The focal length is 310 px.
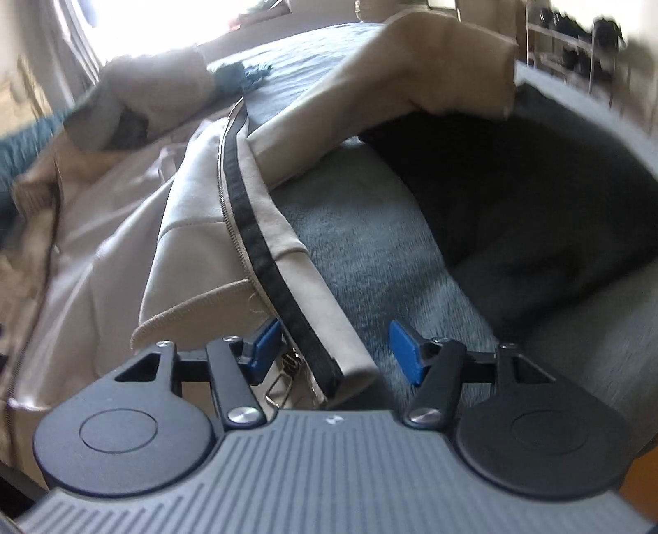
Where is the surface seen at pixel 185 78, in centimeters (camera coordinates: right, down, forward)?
(-29.1, -35.8, 46.7)

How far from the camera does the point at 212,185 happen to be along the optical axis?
0.198 m

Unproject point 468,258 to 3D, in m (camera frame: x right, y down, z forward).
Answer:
(0.073, -0.002, 0.158)

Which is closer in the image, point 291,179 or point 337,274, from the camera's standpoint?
point 337,274

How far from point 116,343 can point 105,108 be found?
54.7cm

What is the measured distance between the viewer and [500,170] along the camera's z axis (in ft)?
0.626

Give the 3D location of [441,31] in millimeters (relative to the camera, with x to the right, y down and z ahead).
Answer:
(90, -196, 194)

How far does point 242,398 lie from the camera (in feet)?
0.211

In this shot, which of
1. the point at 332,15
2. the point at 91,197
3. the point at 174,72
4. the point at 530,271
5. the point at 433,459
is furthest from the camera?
the point at 332,15

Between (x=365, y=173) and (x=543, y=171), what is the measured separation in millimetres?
138

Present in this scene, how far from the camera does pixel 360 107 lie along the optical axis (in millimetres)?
236

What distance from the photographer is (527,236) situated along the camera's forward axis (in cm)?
15.3

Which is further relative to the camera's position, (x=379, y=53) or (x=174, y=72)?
(x=174, y=72)

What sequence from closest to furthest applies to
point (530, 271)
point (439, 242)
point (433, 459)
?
point (433, 459)
point (530, 271)
point (439, 242)

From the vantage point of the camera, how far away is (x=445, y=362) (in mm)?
81

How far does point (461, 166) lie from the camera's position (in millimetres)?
205

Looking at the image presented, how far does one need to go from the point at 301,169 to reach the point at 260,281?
0.467 feet

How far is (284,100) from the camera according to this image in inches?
16.83

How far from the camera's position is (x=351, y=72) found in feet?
0.722

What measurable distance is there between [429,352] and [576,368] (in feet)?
0.283

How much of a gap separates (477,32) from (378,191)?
174mm

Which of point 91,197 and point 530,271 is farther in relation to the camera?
point 91,197
